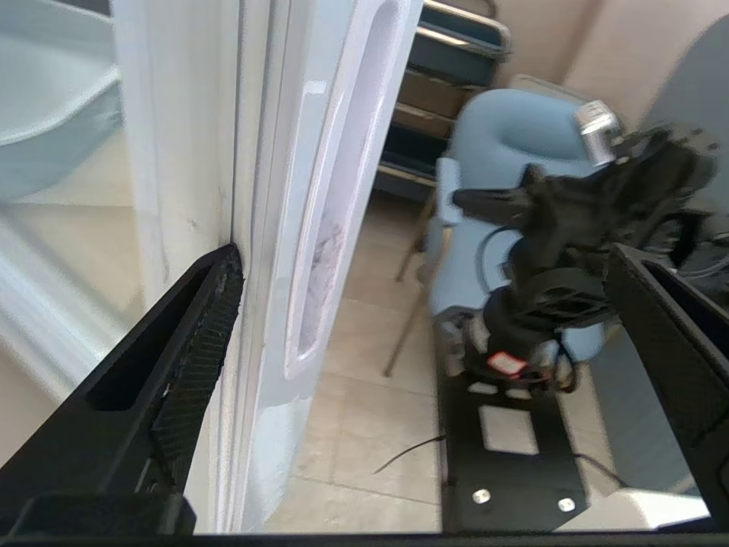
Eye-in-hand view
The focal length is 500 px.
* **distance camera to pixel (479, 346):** 0.58m
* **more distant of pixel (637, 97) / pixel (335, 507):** Pixel (637, 97)
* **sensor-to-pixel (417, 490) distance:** 1.40m
